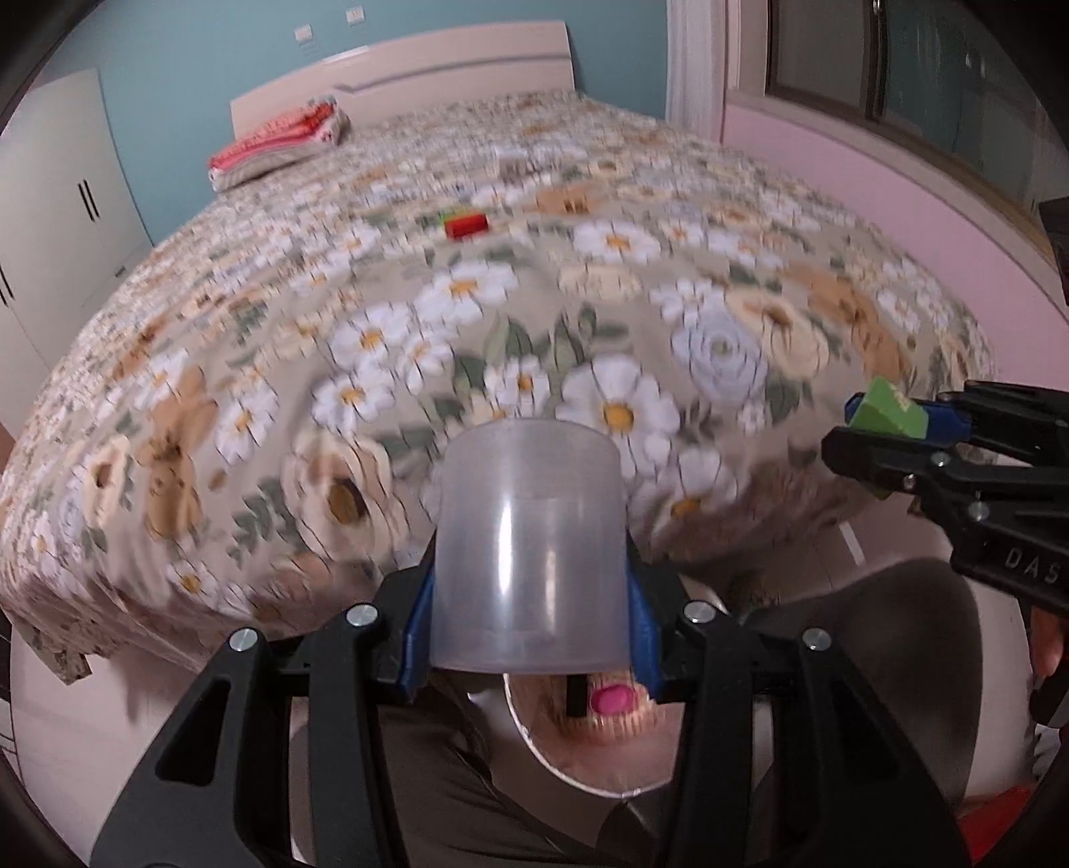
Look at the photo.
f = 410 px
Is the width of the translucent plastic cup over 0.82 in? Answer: yep
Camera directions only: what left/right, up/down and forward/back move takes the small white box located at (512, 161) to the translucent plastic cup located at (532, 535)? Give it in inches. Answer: right by 1.1, down by 16.5, back by 16.0
